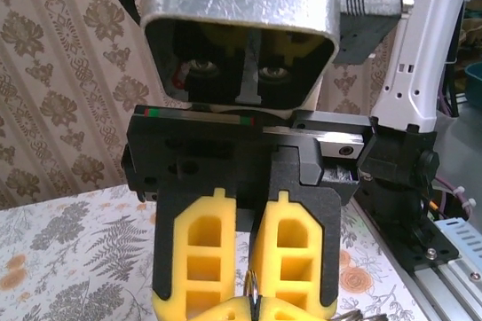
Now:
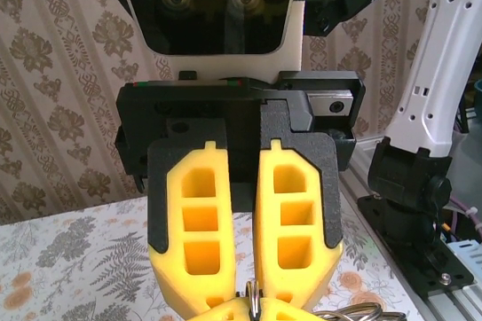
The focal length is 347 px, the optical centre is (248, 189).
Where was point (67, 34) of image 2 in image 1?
[58, 17]
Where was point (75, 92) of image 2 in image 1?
[67, 77]
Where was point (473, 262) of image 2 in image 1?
[459, 238]
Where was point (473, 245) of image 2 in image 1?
[460, 222]
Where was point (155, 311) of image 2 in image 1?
[148, 289]
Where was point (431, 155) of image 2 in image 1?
[421, 131]
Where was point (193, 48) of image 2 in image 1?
moved
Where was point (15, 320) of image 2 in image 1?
[10, 300]
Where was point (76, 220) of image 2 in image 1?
[70, 205]
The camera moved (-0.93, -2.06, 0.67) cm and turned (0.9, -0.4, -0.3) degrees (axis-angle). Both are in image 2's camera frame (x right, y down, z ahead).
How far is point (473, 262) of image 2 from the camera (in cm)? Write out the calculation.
Same point in image 1: (459, 238)
Lens distortion: small
Corrected for the turn = (459, 238) rotated by (-0.9, 0.4, 0.3) degrees = (463, 245)
Parallax in y = 245 − 262 = -17 px
Pixels from centre = 245 − 189 = 56 px
Depth = (focal length × move down − pixels from centre × move ahead) / parallax = (347 × (-2.06) − 56 × 0.67) / (-17) = (-714.82 − 37.52) / (-17) = -752.34 / (-17) = 44.3 cm
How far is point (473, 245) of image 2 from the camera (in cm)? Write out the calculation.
Same point in image 1: (460, 222)
Lens distortion: small
Corrected for the turn = (460, 222) rotated by (-0.9, 0.4, 0.3) degrees = (464, 229)
Parallax in y = 229 − 245 = -16 px
Pixels from centre = 229 − 189 = 40 px
Depth = (focal length × move down − pixels from centre × move ahead) / parallax = (347 × (-2.06) − 40 × 0.67) / (-16) = (-714.82 − 26.8) / (-16) = -741.62 / (-16) = 46.4 cm
